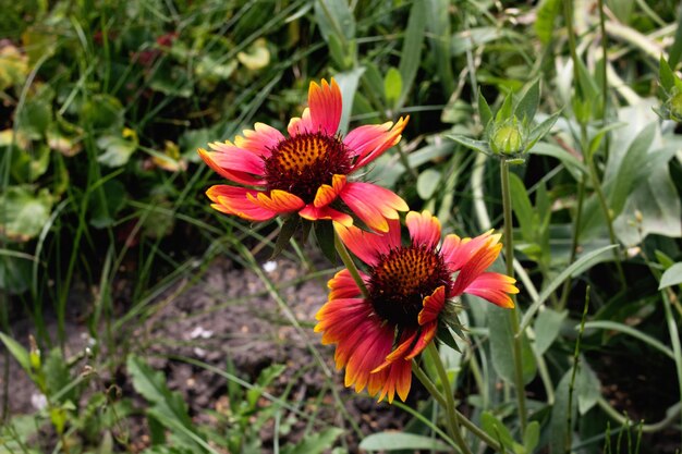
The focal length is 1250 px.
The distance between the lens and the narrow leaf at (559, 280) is 453 millimeters.
